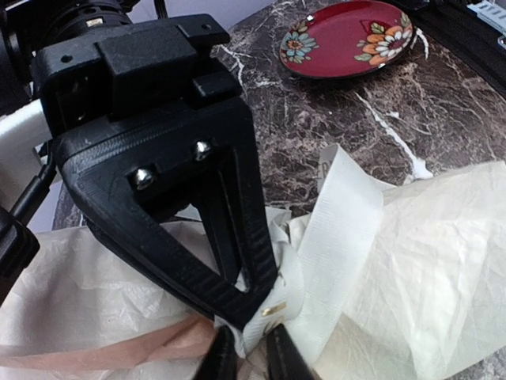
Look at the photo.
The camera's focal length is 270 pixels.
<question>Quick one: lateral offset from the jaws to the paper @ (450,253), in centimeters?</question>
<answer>right: 7 centimeters</answer>
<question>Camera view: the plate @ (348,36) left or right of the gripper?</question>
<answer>right</answer>
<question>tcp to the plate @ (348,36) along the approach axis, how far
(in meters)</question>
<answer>0.25 meters</answer>
